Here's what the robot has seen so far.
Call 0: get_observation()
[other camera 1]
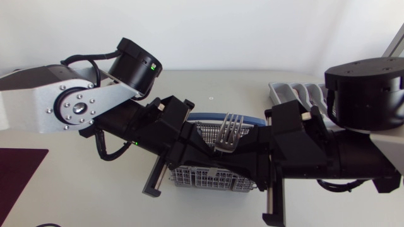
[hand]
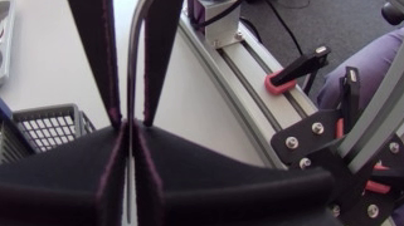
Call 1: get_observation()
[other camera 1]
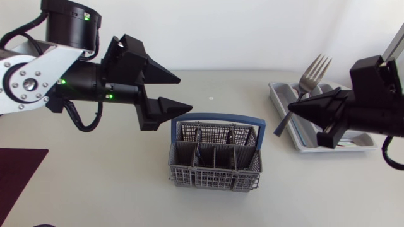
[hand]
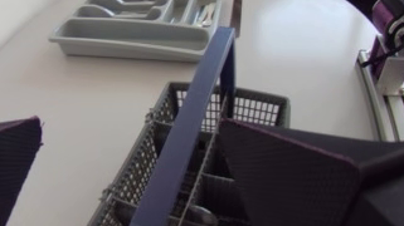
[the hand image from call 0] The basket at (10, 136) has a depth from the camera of 23 cm.
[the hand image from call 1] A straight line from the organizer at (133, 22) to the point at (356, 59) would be 48 cm long.
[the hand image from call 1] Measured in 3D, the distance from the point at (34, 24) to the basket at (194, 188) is 75 cm.
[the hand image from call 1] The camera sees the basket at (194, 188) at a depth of 25 cm.
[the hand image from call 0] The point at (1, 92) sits 38 cm from the camera.
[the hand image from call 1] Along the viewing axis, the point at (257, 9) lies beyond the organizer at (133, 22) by 9 cm.
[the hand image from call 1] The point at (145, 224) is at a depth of 14 cm.
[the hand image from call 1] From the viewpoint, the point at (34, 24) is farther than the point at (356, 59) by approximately 21 cm.
